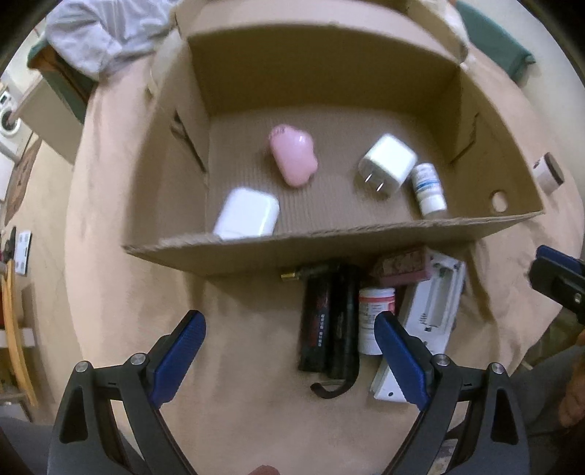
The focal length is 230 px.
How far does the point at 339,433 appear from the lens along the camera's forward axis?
13.8 cm

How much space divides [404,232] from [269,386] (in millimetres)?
142

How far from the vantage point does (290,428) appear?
5.45 inches

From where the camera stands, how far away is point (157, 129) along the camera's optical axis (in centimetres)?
9.2

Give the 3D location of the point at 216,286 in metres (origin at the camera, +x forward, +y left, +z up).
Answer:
(0.165, 0.057, -0.029)

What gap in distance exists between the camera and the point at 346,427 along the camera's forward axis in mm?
139

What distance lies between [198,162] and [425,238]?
0.579ft

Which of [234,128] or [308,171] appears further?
[234,128]

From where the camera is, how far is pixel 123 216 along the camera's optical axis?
175 millimetres

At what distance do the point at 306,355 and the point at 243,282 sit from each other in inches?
2.83

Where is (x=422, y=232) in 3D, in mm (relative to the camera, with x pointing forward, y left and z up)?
(95, -63, 8)

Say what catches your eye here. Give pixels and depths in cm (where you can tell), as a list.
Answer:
- black battery packs (329, 322): 15.5 cm
- cardboard box (329, 252)
- bed (121, 183): 18.4 cm

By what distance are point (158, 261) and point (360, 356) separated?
154mm

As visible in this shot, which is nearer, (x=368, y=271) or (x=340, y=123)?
(x=368, y=271)

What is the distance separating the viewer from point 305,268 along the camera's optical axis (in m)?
0.163

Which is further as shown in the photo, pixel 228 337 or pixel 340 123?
pixel 340 123

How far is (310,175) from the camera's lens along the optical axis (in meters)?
0.184

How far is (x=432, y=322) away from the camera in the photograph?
139mm
